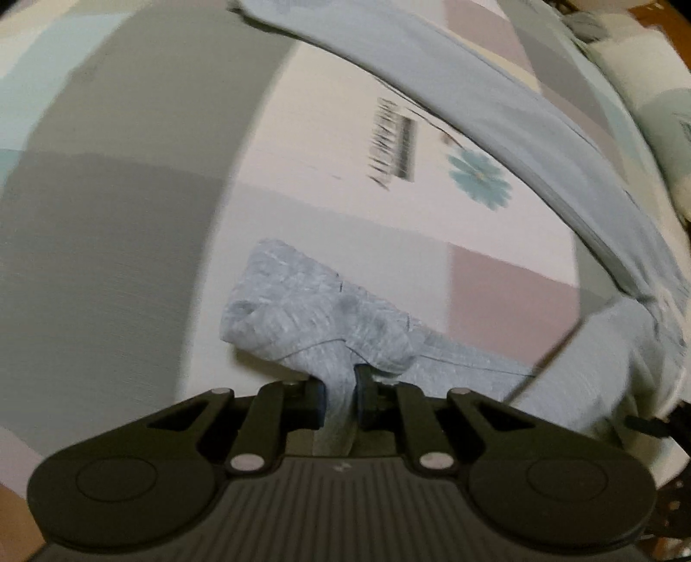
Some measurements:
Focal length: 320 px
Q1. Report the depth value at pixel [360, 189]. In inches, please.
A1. About 9.7 inches from the camera.

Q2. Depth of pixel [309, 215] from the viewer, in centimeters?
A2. It's roughly 23.1 centimeters from the lens.

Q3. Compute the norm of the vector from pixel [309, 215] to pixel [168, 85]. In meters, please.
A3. I get 0.197 meters.

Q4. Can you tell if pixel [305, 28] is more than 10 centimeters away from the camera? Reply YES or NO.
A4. YES

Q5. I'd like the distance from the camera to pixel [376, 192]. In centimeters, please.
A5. The depth is 24.8 centimeters.

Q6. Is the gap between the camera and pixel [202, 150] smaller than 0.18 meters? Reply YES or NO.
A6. NO

